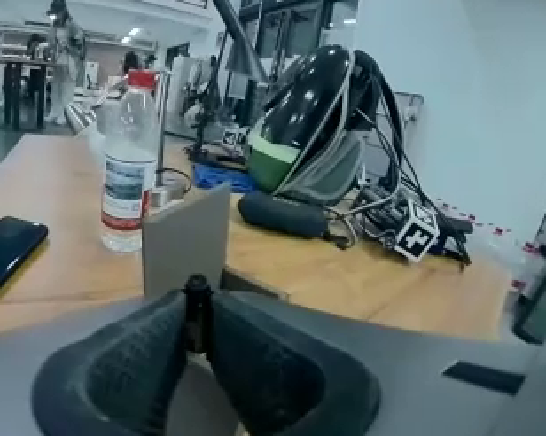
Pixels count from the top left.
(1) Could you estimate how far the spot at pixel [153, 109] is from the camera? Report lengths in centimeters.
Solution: about 27.0 cm
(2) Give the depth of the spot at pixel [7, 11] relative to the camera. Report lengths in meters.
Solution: about 2.324 m
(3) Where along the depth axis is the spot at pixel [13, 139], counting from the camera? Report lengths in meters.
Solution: about 1.684 m
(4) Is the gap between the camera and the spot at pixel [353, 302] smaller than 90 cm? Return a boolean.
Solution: true
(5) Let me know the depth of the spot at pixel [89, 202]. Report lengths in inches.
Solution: about 15.1 in
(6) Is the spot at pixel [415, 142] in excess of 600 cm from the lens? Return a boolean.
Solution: false
